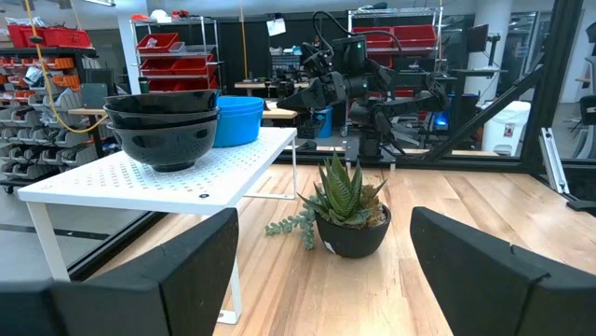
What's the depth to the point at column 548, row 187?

Depth: 639 mm.

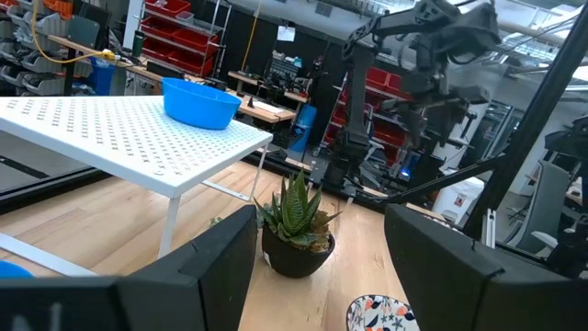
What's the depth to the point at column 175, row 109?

Depth: 420 mm.

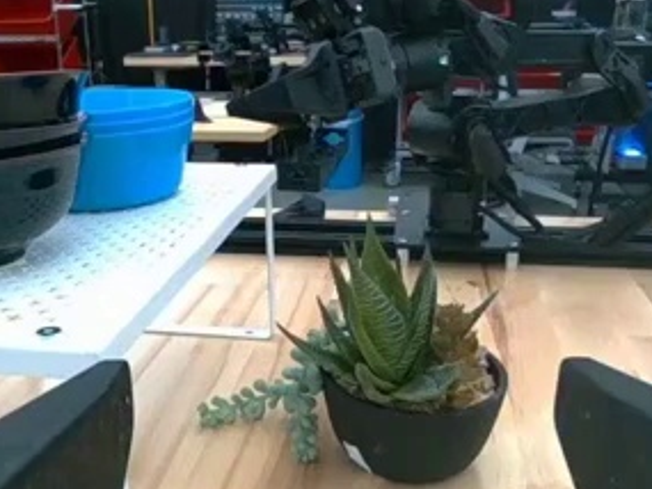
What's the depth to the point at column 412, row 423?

Depth: 378 mm.

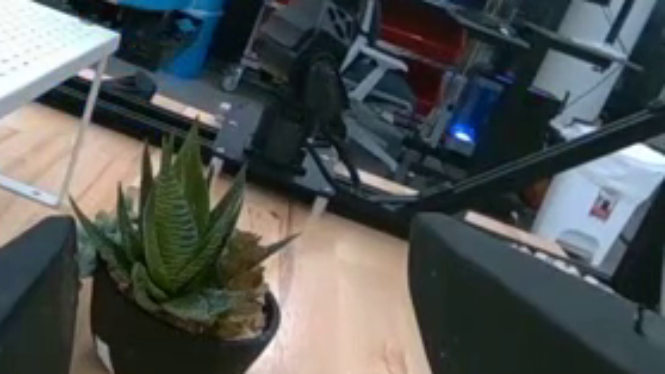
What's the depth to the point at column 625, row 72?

Depth: 3841 mm.

